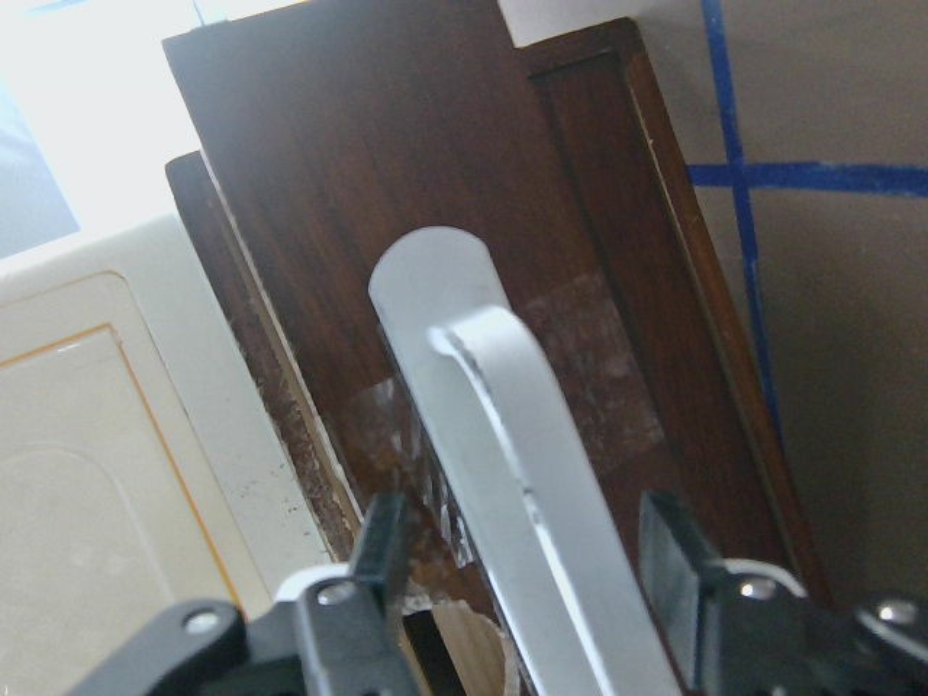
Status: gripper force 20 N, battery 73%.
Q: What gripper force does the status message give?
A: 20 N
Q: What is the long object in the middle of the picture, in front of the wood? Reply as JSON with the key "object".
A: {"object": "handle"}
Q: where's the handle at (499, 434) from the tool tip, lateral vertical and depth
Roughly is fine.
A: 6 mm to the left, 28 mm up and 27 mm back from the fingertips.
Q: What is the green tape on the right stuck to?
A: The tape is blue, not green; it's on a brownish-grey surface.
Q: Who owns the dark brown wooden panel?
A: The photo can't show who owns it.
